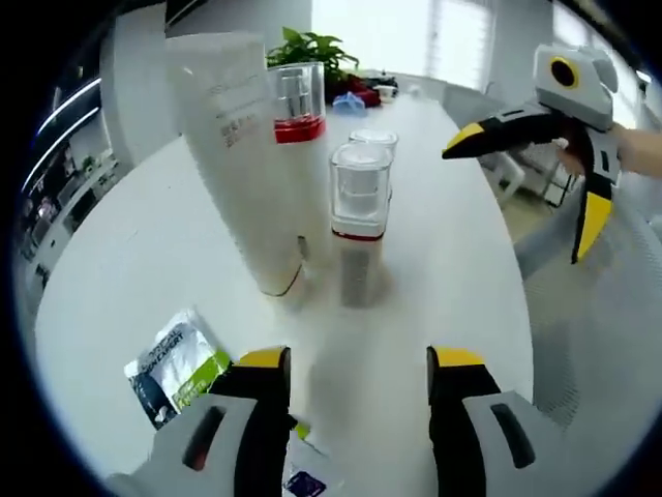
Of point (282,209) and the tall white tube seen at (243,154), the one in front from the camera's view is the tall white tube seen at (243,154).
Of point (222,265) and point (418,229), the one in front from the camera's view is point (222,265).
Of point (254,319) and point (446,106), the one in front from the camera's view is point (254,319).
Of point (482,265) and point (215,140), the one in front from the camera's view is point (215,140).
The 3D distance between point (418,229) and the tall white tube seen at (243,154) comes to 20.6cm.
